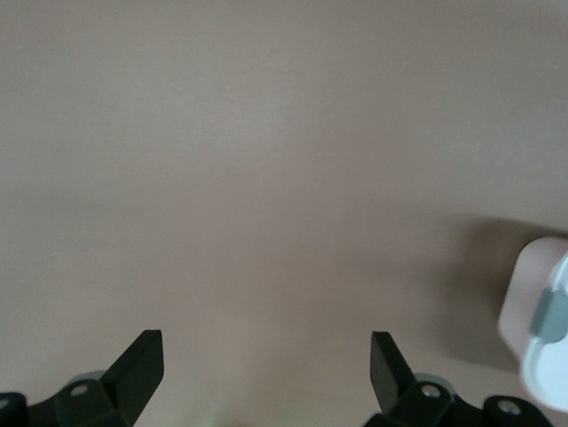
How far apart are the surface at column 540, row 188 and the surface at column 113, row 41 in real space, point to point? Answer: About 0.756 m
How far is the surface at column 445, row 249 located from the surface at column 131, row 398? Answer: About 0.577 m
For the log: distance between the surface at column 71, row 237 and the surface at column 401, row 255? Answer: About 0.618 m
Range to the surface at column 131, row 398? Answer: About 0.125 m
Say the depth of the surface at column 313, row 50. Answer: About 0.575 m
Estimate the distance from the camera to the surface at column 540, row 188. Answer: About 0.564 m
